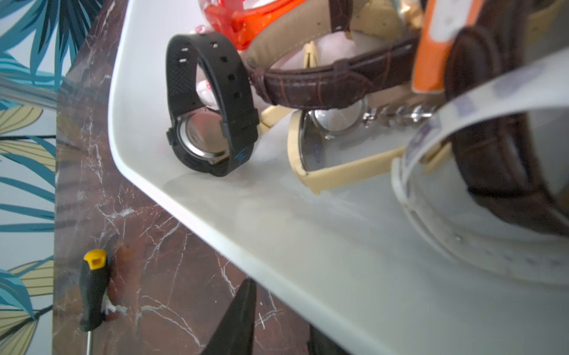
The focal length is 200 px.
Q1. Estimate depth: the spot at (298,316). Answer in a sentence.
A1. The spot at (298,316) appears at a camera distance of 120 mm.

Q2. From the camera's point of view, which is nearer: the spot at (206,145) or the spot at (491,20)? Answer in a sentence.
A2. Between the spot at (206,145) and the spot at (491,20), the one that comes first in depth is the spot at (491,20).

Q3. Estimate the distance from the camera to the spot at (148,332). Answer in a sentence.
A3. In this image, the depth of the spot at (148,332) is roughly 198 mm.

Q4. If you measured straight from the spot at (206,145) to the spot at (149,156) with a ruler, what would you get? Answer in a sentence.
A4. The actual distance between the spot at (206,145) and the spot at (149,156) is close to 34 mm.

Q5. Given 700 mm, is the spot at (106,154) nearer the camera than that?
A5. Yep.

Q6. Which one is closer up, the spot at (149,156) or the spot at (203,297)? Answer in a sentence.
A6. Comparing how far the spot at (149,156) and the spot at (203,297) are from the camera, the nearer is the spot at (149,156).

